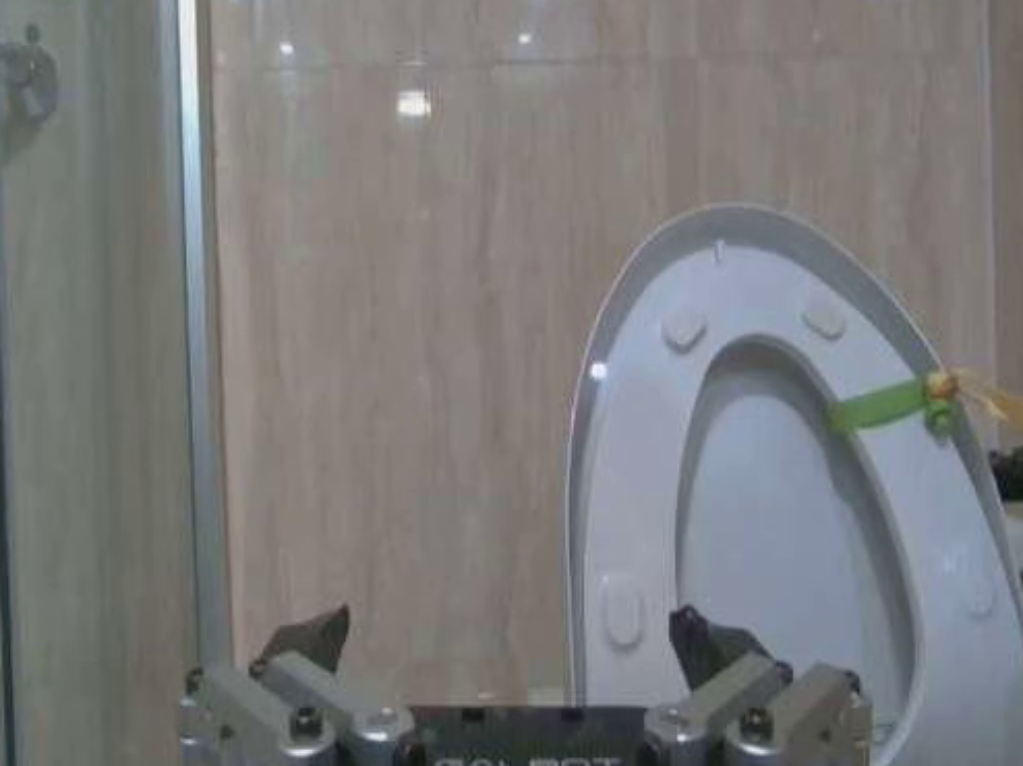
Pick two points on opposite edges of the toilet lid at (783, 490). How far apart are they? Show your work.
Physical size ~ 36.5 cm
Edges: (568, 490), (995, 490)
Size in pixels = 995 - 568 = 427 px
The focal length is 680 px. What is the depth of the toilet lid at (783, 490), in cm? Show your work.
Distance from the camera = focal length * physical size / size in pixels = 680 * 36.5 / 427 = 58.1 cm
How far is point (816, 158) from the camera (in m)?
0.930
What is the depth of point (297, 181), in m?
0.934
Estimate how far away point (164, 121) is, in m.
0.862
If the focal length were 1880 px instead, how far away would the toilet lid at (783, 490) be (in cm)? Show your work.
Distance from the camera = focal length * physical size / size in pixels = 1880 * 36.5 / 427 = 160.7 cm
